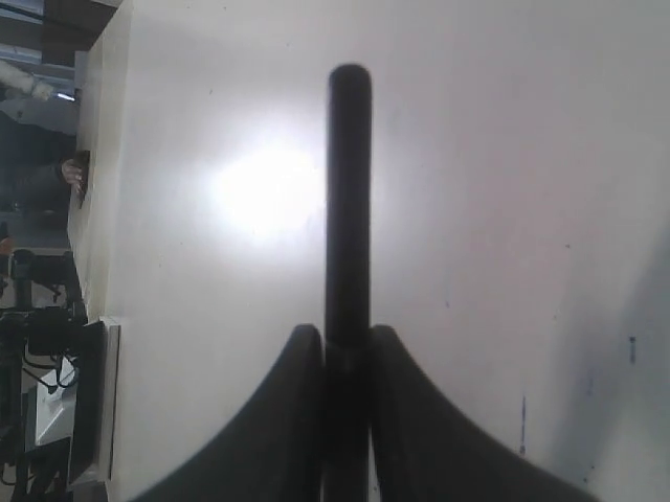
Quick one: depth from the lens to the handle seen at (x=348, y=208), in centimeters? 9.6 cm
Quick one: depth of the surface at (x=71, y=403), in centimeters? 143.1 cm
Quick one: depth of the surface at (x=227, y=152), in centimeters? 36.9 cm
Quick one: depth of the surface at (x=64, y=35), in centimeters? 301.5 cm
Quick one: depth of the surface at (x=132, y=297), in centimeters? 68.7 cm
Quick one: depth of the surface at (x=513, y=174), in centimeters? 14.2 cm
